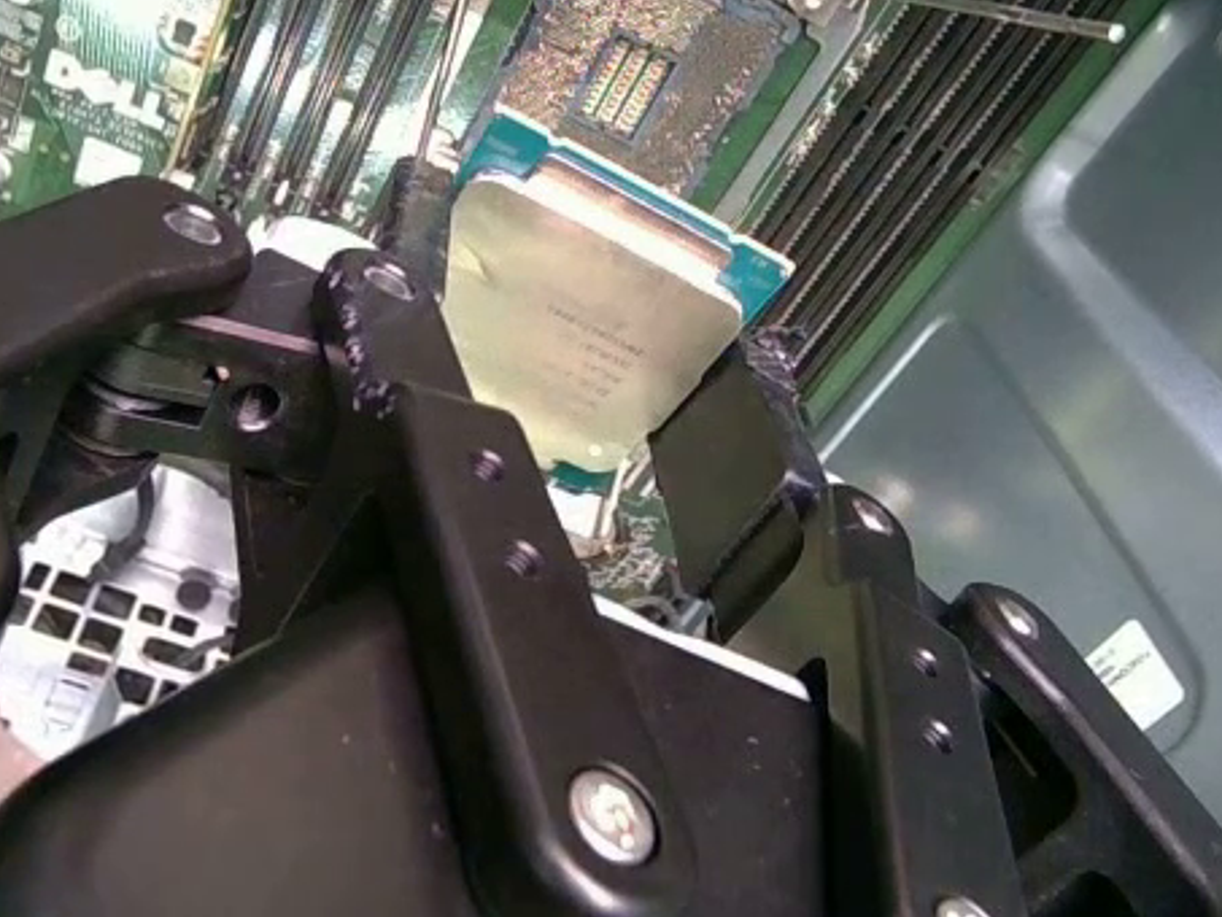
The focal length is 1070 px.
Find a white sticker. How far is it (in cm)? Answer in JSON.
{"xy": [1131, 664], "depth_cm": 17.0}
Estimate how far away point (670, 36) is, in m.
0.220
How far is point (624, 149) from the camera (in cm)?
23.4
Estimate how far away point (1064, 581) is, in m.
0.189
